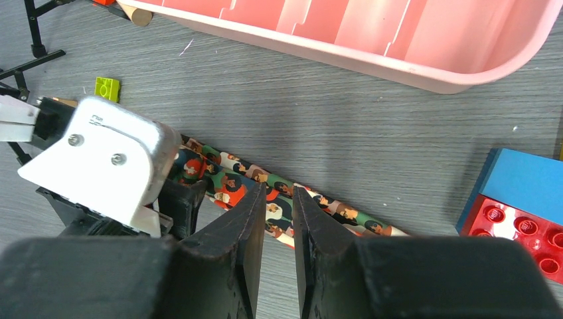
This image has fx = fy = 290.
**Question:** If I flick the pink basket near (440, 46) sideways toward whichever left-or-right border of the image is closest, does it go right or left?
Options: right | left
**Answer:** right

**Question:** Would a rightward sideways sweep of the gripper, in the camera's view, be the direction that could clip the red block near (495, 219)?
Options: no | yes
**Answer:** yes

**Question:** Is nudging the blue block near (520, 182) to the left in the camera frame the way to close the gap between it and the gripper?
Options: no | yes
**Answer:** yes

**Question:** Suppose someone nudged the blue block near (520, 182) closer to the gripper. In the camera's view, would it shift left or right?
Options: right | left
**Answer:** left

